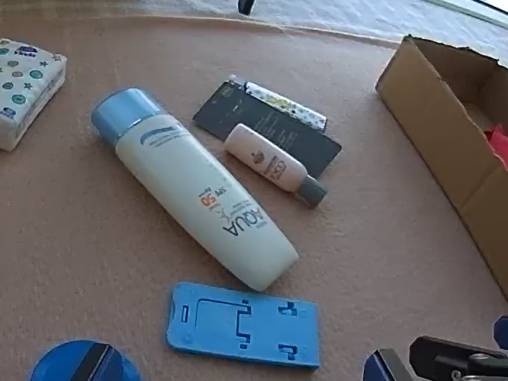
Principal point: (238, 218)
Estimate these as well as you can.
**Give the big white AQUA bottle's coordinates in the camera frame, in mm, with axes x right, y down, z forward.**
-27, -20, 243

